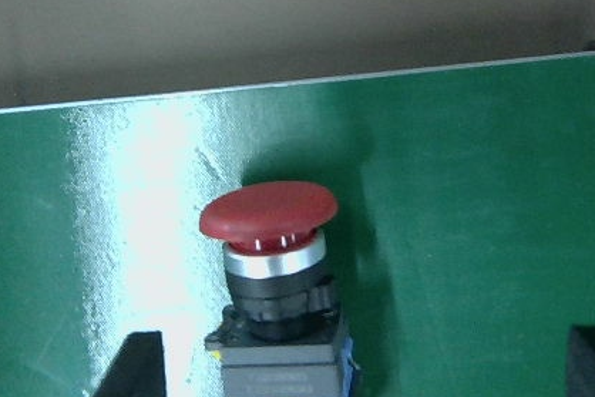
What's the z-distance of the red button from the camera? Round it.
18 cm
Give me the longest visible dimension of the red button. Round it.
4 cm
